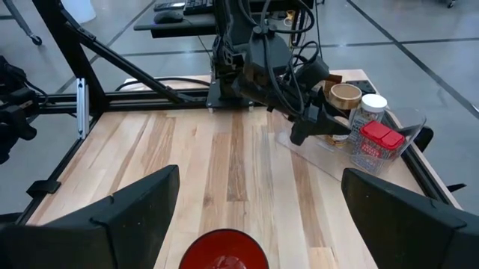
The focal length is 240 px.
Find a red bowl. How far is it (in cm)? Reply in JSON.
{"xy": [225, 249], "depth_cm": 33.9}
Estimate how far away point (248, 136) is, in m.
0.576
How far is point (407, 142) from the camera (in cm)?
40.3
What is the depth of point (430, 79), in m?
2.330
